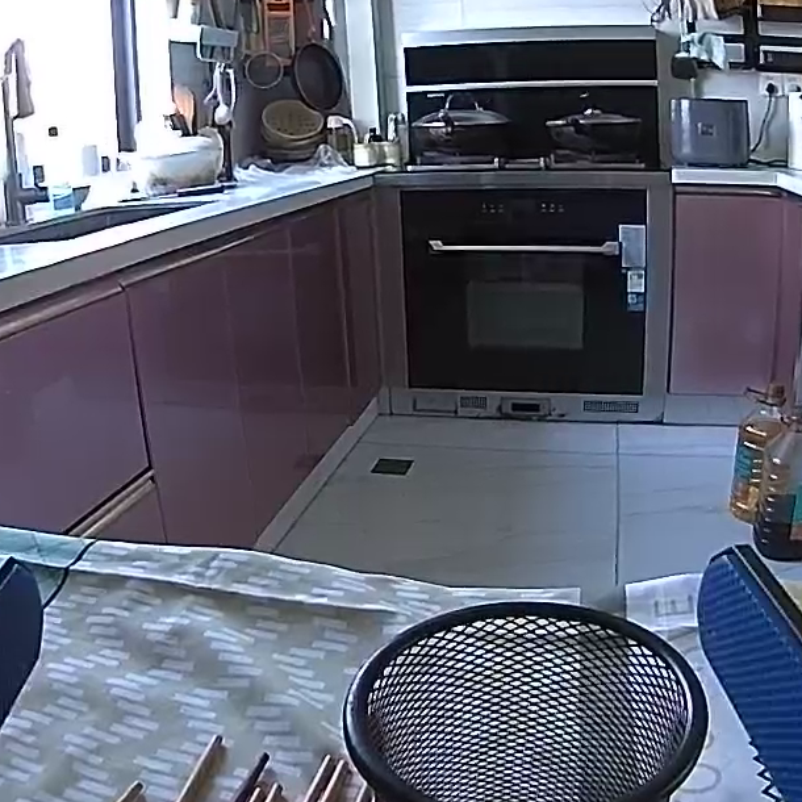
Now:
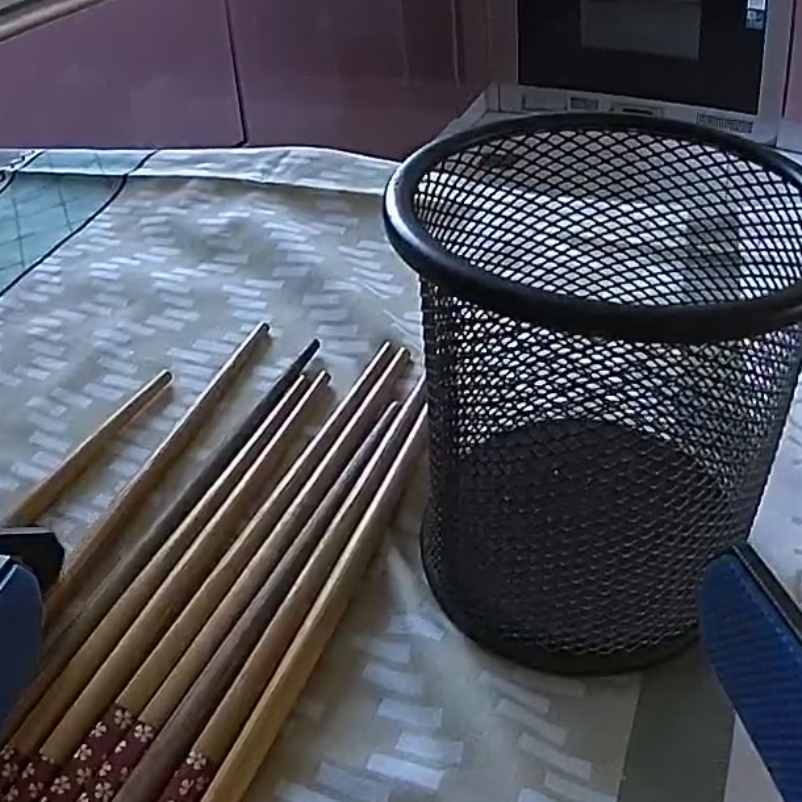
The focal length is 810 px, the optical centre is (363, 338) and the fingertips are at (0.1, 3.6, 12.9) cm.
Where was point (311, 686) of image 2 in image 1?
out of view
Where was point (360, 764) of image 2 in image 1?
out of view
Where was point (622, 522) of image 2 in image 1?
out of view
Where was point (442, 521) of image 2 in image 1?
out of view
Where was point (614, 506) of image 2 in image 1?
out of view
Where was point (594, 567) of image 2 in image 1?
out of view
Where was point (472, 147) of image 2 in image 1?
[402, 653]
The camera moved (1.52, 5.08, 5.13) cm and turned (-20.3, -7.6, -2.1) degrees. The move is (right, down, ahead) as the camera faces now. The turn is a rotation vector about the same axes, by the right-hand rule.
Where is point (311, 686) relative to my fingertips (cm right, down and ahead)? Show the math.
In image 1: out of view, so can't triangulate
Depth by eye: about 17.0 cm
Right of the camera: about -1.2 cm
Down from the camera: about 7.8 cm
From the fingertips = (right, down, depth) - fingertips = (-1.2, 7.8, 17.0) - (0.1, 3.6, 12.9) = (-1.3, 4.2, 4.1) cm
Between the fingers? no
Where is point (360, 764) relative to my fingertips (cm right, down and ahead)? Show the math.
In image 1: out of view, so can't triangulate
Depth by eye: about 15.2 cm
Right of the camera: about -0.1 cm
Down from the camera: about 8.9 cm
From the fingertips = (right, down, depth) - fingertips = (-0.1, 8.9, 15.2) - (0.1, 3.6, 12.9) = (-0.2, 5.3, 2.3) cm
Between the fingers? no
